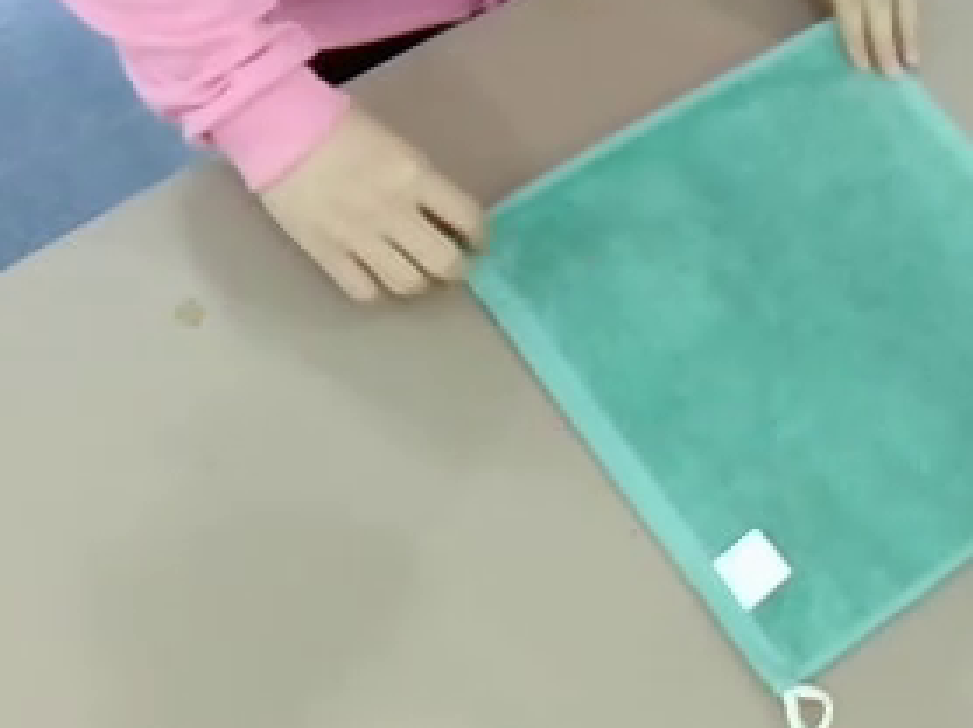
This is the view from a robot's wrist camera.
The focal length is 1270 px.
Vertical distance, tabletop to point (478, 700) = 0.0 centimetres.
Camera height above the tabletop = 68.1 centimetres.
